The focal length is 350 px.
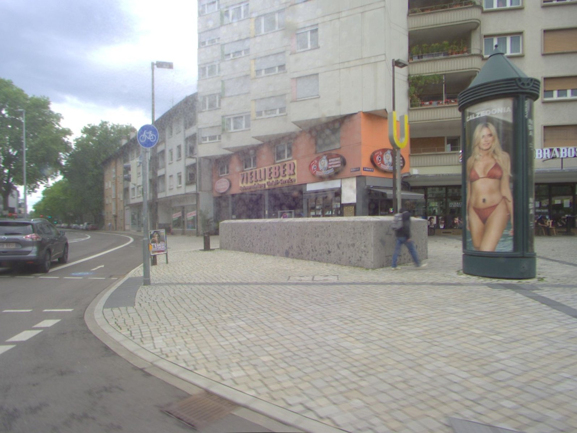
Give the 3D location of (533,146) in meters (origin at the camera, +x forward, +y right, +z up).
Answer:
(8.51, 5.59, 1.54)

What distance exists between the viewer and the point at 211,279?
932cm

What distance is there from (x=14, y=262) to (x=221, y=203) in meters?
24.8

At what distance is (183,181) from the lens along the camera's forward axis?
3640cm

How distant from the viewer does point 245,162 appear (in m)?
30.2

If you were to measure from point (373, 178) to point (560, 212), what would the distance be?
1482 cm

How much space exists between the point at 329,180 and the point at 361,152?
2.79 meters

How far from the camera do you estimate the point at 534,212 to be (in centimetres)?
853

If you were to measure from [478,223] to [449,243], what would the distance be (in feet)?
32.5

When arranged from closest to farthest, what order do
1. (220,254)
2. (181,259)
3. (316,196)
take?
(181,259) < (220,254) < (316,196)

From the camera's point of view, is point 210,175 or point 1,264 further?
point 210,175

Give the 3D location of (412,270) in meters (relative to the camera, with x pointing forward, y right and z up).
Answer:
(9.93, 3.39, -1.43)

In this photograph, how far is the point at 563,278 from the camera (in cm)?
865

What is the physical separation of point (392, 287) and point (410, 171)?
16.1m

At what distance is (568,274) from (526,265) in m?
1.80

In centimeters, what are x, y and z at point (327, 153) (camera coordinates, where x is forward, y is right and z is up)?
(2168, 231, 363)

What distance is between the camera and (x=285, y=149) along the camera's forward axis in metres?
25.1

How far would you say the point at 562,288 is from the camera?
7.53m

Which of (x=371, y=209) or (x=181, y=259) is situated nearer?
(x=181, y=259)

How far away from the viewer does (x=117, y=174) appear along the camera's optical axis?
59914 millimetres

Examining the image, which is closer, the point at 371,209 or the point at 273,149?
the point at 371,209

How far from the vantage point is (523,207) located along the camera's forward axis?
8.31 meters

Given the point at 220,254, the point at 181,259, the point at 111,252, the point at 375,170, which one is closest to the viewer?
the point at 181,259
